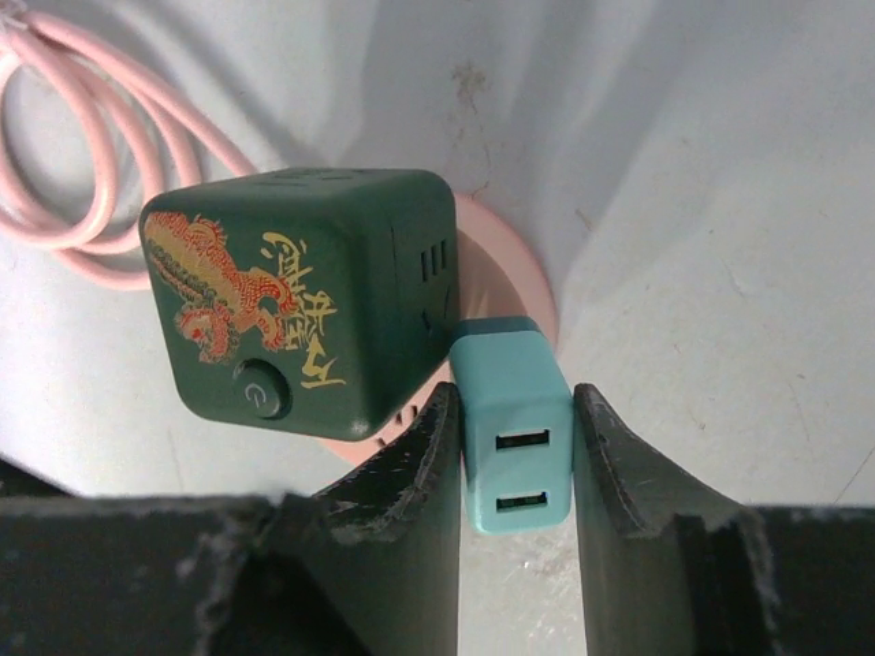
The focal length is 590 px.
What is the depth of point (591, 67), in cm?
17.5
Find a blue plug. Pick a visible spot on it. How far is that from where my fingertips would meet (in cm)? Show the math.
Where the fingertips would meet: at (521, 399), depth ~ 14.9 cm
Blue plug: at (509, 379), depth ~ 13.5 cm
Ahead = object depth - fingertip depth = 13.5 - 14.9 = -1.4 cm
Right of the fingertips ~ -0.3 cm
Down from the fingertips ~ -0.6 cm
Total distance = sqrt(ahead**2 + right**2 + down**2) = sqrt((-1.4)**2 + (-0.3)**2 + (-0.6)**2) = 1.6 cm
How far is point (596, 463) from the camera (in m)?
0.095
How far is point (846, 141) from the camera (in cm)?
16.7
